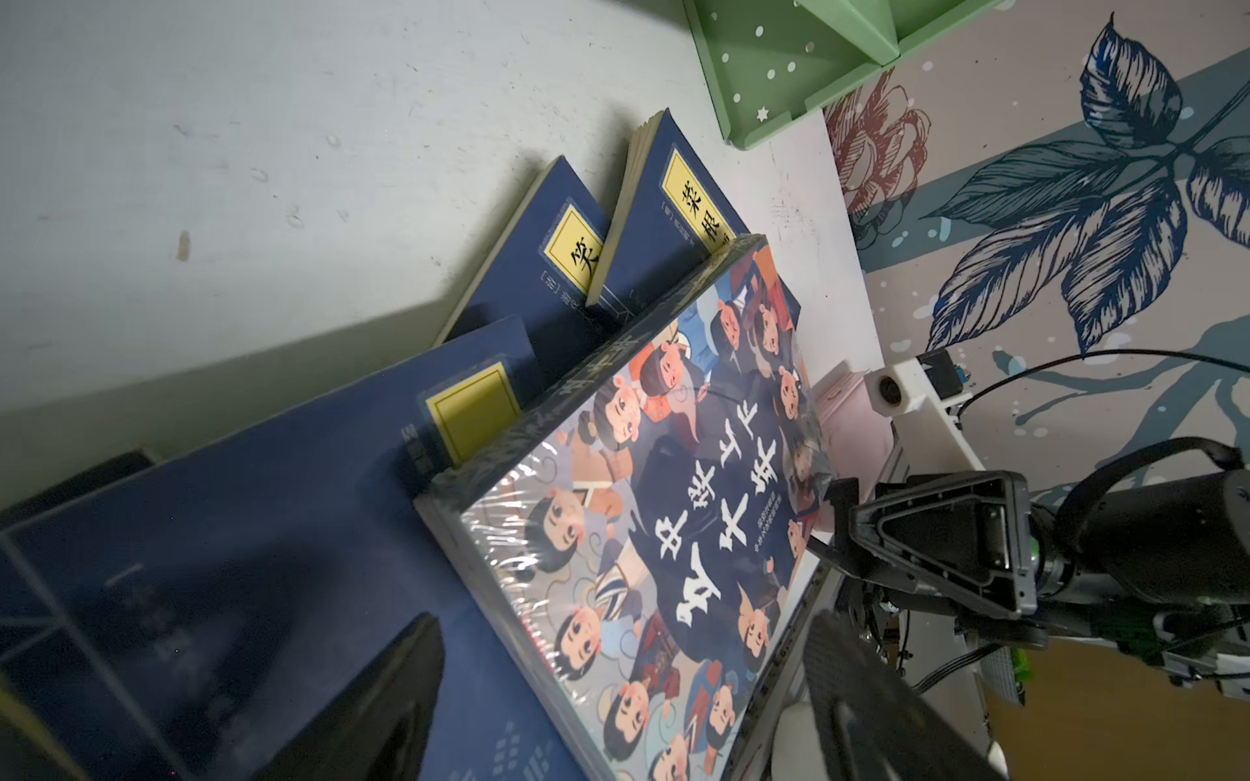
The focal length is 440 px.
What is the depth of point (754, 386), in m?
0.243
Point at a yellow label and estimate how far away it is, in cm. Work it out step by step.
Pixel: (475, 408)
Opposite edges: (440, 433), (514, 396)
Size in pixels = √((514 − 440)² + (433 − 396)²) = 83 px
Actual size ≈ 2.7 cm
Distance from the camera = focal length × actual size / size in pixels = 440 × 2.7 / 83 = 14.3 cm
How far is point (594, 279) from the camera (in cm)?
20.9
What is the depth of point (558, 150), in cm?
22.7
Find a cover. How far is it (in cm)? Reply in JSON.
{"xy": [631, 513], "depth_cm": 16.3}
